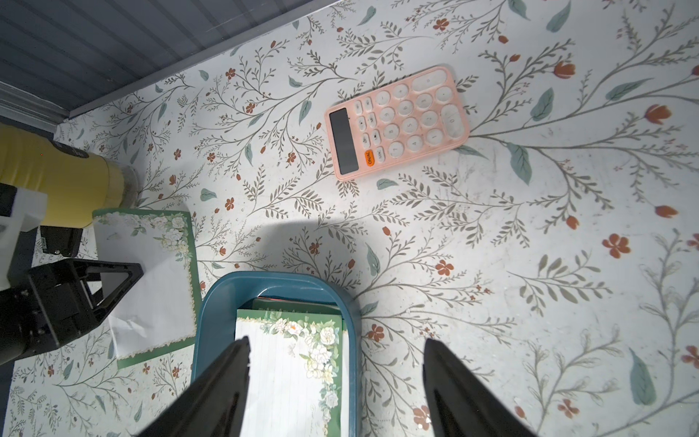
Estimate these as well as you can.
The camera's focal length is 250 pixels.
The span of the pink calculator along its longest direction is 0.143 metres.
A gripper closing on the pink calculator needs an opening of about 0.087 metres.
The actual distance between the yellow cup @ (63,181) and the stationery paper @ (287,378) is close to 0.366 metres.
